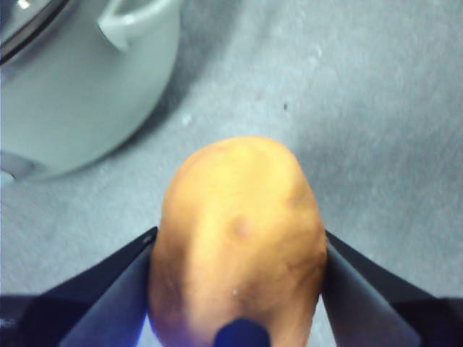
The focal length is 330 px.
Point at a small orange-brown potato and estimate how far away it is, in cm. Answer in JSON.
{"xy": [240, 249], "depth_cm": 8.5}
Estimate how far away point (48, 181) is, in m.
0.286
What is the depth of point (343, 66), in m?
0.285
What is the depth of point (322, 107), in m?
0.279
